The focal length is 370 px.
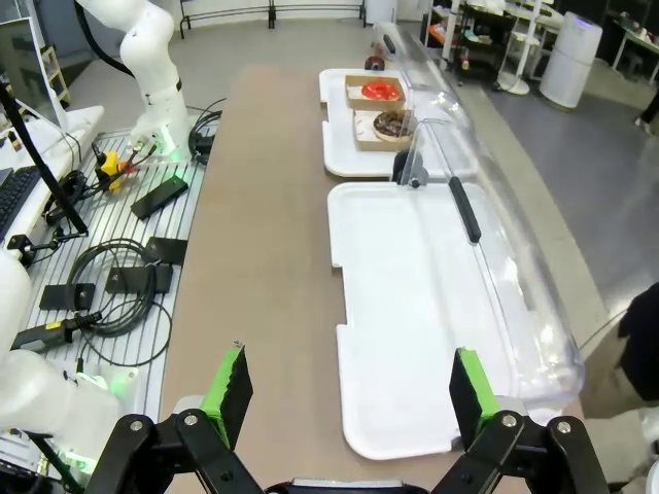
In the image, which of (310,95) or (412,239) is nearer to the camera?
(412,239)

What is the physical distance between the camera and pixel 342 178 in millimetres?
710

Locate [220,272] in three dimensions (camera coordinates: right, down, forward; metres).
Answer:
(-0.175, 0.026, 0.579)

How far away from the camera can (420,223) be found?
63.6 cm

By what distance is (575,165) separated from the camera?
2.136 m

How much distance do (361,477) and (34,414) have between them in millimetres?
423

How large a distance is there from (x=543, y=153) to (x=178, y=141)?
2265 mm

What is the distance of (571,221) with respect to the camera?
1811mm

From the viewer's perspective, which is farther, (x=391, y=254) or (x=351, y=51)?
(x=351, y=51)

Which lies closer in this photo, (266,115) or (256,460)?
(256,460)

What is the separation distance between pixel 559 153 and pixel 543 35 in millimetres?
1501

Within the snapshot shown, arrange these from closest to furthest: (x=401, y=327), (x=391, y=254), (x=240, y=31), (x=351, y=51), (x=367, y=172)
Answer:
(x=401, y=327), (x=391, y=254), (x=367, y=172), (x=351, y=51), (x=240, y=31)

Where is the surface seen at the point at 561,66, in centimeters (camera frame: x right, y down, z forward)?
(198.6, -162.9, 246.0)

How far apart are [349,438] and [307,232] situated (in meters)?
0.346

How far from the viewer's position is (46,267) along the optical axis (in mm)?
741

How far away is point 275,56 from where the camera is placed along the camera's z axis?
299.0cm

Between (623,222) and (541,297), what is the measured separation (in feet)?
7.284

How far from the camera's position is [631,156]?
2.298m

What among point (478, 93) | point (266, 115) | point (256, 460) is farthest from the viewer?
point (478, 93)

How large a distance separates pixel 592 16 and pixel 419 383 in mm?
4715

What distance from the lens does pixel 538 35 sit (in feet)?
8.856

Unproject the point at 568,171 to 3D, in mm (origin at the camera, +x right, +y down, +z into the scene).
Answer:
(1591, -565, 2084)

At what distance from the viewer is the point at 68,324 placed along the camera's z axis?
2.020ft
